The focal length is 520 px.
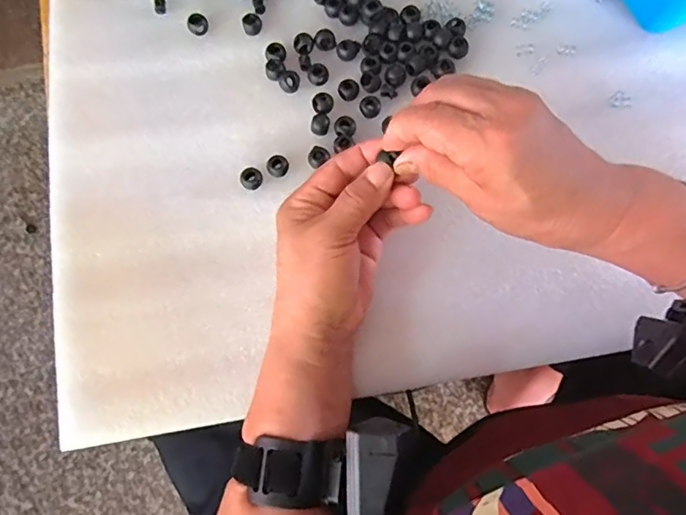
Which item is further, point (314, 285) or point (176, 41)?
point (176, 41)

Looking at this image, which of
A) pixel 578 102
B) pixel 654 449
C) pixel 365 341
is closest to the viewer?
pixel 654 449

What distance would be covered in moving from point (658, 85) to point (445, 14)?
0.167 m

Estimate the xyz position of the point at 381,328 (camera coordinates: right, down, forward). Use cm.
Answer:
(2.6, 4.9, 35.2)

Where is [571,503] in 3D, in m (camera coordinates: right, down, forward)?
(0.080, 0.086, 0.180)

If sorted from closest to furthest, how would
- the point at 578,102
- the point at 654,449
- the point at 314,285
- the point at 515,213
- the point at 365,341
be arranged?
the point at 654,449 < the point at 515,213 < the point at 314,285 < the point at 365,341 < the point at 578,102

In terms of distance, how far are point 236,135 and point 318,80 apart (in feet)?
0.243

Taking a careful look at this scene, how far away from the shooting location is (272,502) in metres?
0.278

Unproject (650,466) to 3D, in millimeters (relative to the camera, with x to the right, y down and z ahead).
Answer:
(108, 74, 182)

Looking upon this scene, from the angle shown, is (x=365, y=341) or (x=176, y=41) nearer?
(x=365, y=341)

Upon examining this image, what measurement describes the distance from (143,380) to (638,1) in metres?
0.441

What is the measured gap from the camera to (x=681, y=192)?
268 mm

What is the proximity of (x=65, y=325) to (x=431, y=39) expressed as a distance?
324mm

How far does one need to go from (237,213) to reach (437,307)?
155 mm

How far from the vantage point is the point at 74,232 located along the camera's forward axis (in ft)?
1.134

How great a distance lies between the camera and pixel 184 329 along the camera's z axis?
34.4 cm

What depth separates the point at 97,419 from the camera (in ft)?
1.049

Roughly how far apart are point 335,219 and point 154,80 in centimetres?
20.0

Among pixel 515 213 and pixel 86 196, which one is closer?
pixel 515 213

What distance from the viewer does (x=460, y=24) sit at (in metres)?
0.391

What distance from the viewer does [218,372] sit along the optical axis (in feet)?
1.122

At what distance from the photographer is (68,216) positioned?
349 mm

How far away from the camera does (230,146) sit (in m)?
0.381
